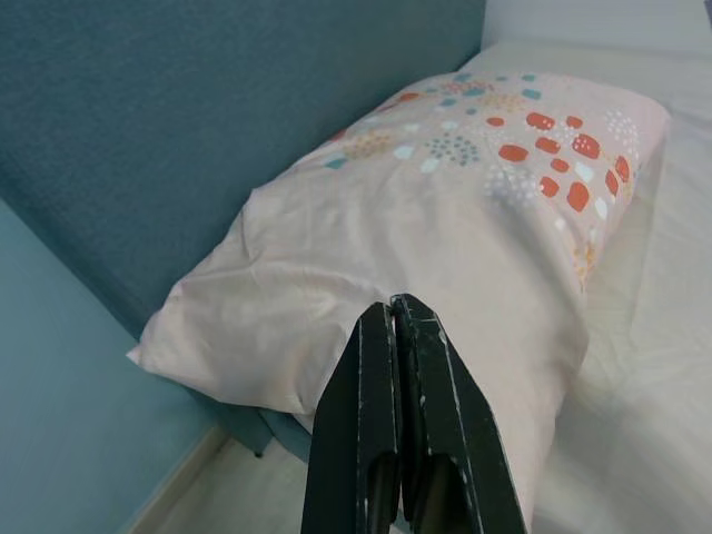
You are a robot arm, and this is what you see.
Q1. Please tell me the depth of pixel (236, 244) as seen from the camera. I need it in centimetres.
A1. ~42.5 cm

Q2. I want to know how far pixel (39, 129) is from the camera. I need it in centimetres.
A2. ~28.6 cm

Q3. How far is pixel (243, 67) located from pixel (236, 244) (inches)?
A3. ~6.2 in

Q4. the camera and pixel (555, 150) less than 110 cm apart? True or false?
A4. True

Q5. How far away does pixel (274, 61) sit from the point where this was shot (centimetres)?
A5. ~42.3 cm

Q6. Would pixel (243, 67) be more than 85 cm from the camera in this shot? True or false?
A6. False

